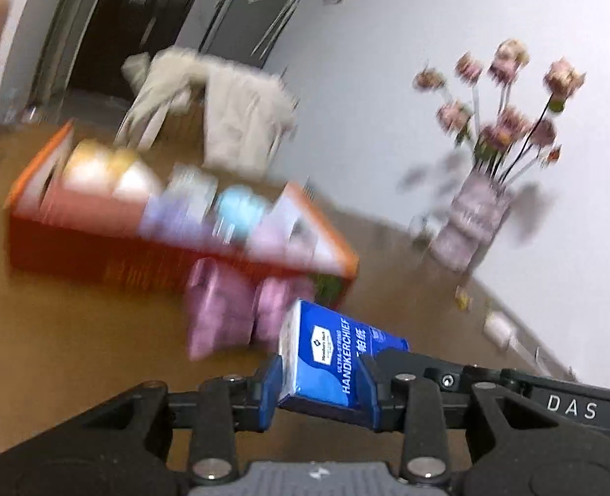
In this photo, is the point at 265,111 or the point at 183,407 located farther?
the point at 265,111

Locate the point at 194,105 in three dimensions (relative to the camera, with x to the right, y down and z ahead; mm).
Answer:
(-353, -457, 1071)

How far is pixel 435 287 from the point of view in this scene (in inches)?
25.63

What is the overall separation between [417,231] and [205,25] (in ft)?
13.991

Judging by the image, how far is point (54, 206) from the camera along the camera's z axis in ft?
0.843

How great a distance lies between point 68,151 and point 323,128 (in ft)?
4.900

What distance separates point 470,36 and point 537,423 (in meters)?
1.308

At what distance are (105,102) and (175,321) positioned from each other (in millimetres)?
4474

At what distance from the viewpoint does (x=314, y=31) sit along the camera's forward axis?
6.922 feet

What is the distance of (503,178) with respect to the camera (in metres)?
0.743

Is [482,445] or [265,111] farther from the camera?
[265,111]

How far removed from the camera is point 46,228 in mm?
219

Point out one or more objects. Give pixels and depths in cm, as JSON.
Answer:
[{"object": "pale jacket", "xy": [224, 105], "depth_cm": 109.8}, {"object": "red cardboard box", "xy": [125, 258], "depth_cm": 26.0}, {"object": "brown table", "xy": [53, 360], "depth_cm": 19.4}, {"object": "purple satin bow", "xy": [230, 316], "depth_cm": 27.3}, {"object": "blue handkerchief tissue pack", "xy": [332, 360], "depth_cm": 15.4}]

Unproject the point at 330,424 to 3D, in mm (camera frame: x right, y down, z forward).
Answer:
(19, 137, 261)

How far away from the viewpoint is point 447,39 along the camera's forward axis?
1.102 m

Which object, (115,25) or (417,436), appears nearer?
(417,436)

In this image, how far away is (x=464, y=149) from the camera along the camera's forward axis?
0.985m

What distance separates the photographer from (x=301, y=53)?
221.2 centimetres
